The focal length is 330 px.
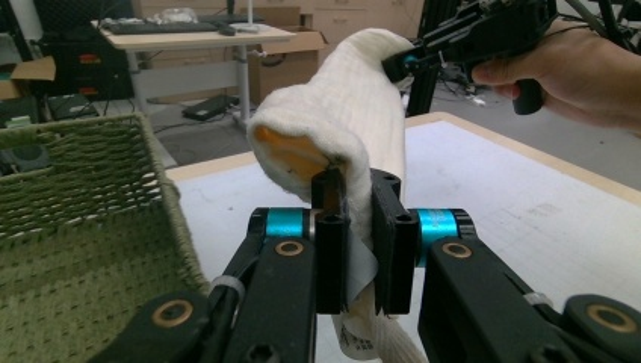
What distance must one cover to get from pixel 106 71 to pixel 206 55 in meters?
0.770

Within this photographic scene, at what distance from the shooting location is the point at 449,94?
3280mm

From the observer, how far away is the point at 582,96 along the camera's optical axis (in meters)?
0.248

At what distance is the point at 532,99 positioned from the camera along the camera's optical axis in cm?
30.4

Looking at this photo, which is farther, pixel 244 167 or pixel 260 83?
pixel 260 83

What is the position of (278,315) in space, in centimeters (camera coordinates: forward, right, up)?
(5.6, -0.7, -2.3)

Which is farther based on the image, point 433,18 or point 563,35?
point 433,18

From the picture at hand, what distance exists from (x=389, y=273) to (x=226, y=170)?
1.534 feet

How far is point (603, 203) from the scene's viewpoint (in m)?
0.478

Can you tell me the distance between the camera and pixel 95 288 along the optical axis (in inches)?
11.48

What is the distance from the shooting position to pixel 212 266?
0.332 m

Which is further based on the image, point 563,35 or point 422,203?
point 422,203

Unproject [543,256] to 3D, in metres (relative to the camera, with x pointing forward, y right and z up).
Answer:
(0.374, 0.256, -0.086)

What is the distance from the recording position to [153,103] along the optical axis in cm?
251.1

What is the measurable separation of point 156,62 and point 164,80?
47.5cm

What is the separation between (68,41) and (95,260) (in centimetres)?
256.3

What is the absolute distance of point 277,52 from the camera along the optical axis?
2395 millimetres

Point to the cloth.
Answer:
[340,129]
